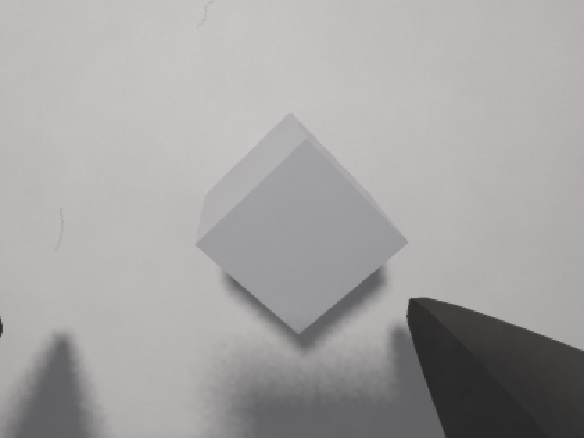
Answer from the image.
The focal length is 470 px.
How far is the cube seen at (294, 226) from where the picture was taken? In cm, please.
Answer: 10.2
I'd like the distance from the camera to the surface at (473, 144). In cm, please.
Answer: 13.5
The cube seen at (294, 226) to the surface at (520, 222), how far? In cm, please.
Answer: 8.0
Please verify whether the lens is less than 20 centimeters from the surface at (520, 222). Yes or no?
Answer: Yes
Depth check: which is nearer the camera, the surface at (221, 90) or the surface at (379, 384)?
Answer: surface at (221, 90)
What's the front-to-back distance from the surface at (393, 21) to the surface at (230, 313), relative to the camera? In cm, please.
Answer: 2.8
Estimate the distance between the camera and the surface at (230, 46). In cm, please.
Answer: 11.7
